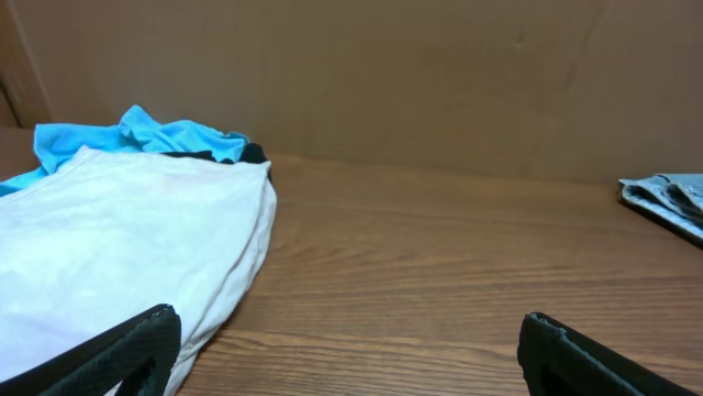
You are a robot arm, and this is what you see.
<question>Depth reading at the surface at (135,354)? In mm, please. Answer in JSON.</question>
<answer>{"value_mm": 76}</answer>
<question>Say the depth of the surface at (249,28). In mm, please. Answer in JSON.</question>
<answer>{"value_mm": 505}</answer>
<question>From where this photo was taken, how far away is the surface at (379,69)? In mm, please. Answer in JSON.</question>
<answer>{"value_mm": 539}</answer>
